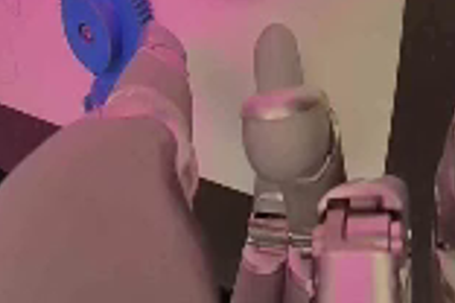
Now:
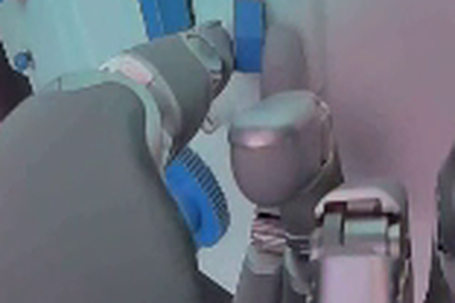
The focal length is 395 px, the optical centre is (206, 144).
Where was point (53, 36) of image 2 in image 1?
out of view
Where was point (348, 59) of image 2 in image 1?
out of view
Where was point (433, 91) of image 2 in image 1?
out of view
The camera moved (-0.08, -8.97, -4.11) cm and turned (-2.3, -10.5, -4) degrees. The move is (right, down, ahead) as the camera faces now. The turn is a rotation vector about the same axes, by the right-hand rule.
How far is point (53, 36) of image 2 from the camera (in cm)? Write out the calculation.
In image 1: out of view, so can't triangulate
Depth ≈ 26.2 cm
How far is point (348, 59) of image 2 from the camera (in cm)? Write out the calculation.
In image 1: out of view, so can't triangulate
Depth ≈ 13.0 cm
